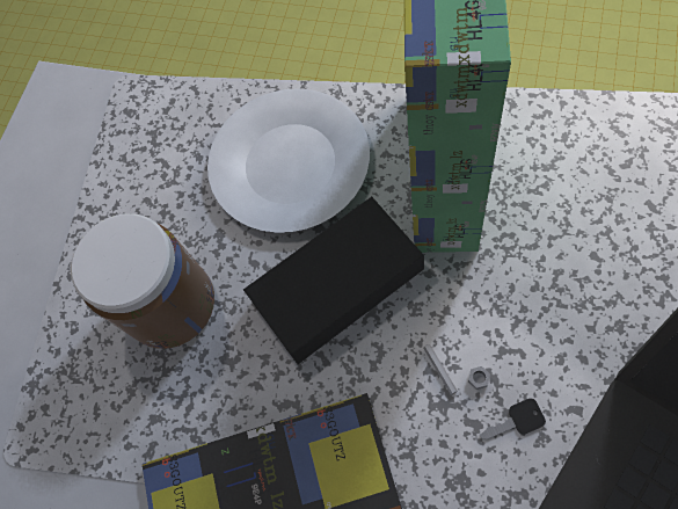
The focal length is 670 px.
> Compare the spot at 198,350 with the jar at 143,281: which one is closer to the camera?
Checking the spot at 198,350 against the jar at 143,281, the one with less depth is the jar at 143,281.
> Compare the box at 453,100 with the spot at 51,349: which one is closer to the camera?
Checking the box at 453,100 against the spot at 51,349, the one with less depth is the box at 453,100.
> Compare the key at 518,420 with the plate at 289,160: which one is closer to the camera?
Checking the key at 518,420 against the plate at 289,160, the one with less depth is the key.
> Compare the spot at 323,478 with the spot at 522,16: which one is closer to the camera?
Checking the spot at 323,478 against the spot at 522,16, the one with less depth is the spot at 323,478.
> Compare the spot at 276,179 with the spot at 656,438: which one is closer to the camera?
Checking the spot at 276,179 against the spot at 656,438, the one with less depth is the spot at 656,438.
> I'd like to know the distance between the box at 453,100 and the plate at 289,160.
Measured in 3D, the distance from the box at 453,100 to the plate at 289,160 is 11.4 in.
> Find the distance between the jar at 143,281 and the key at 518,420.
The estimated distance from the key at 518,420 to the jar at 143,281 is 12.3 in.
